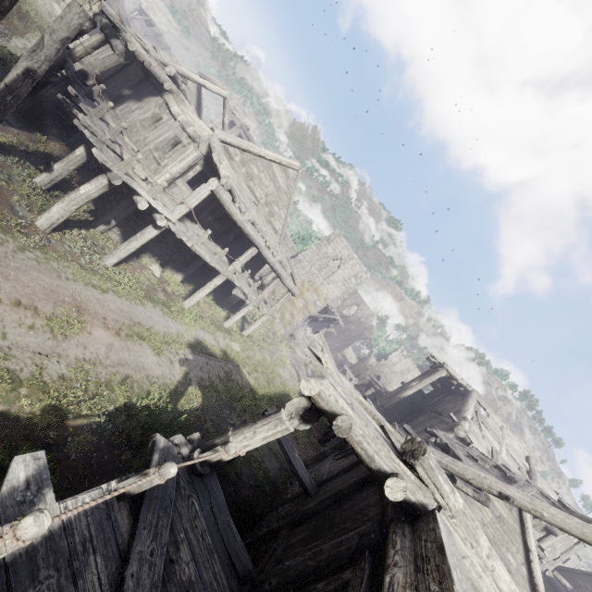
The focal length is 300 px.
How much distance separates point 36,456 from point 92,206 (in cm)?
1176

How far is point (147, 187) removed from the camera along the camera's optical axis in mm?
11180

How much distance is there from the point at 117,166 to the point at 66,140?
855 cm

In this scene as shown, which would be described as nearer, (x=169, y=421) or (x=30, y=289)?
(x=30, y=289)

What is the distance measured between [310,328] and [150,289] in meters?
37.3

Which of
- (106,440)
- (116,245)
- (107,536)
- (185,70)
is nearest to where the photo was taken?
(107,536)

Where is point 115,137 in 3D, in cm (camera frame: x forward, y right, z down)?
(1004, -613, -538)

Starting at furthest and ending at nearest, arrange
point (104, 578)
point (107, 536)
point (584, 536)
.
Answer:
point (584, 536)
point (107, 536)
point (104, 578)

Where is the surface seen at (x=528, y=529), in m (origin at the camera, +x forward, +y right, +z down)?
(11.12, 8.74, 8.78)

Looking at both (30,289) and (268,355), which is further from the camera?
(268,355)

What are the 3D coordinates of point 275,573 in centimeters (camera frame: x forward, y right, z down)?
(445, -31, 418)

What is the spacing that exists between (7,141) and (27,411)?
9.31 m

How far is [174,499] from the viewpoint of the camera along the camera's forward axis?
425 centimetres

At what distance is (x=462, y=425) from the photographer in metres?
14.8

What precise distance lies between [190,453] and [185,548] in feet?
4.52

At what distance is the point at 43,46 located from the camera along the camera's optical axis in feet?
24.5

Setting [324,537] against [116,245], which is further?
[116,245]

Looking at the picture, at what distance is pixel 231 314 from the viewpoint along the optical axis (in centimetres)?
2178

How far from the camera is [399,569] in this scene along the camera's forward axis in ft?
10.4

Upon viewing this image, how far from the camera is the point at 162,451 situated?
467 cm

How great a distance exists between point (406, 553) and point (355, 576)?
72 centimetres

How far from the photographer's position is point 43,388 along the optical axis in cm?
578

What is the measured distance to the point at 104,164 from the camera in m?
8.25
